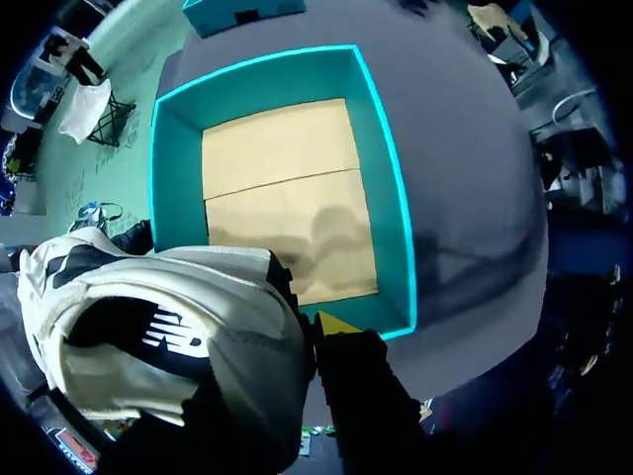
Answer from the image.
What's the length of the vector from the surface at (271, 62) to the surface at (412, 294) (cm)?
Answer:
33.5
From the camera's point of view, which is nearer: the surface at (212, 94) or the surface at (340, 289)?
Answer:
surface at (212, 94)
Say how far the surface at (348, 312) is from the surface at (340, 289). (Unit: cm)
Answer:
5.6
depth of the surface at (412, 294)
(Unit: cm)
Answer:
20.1
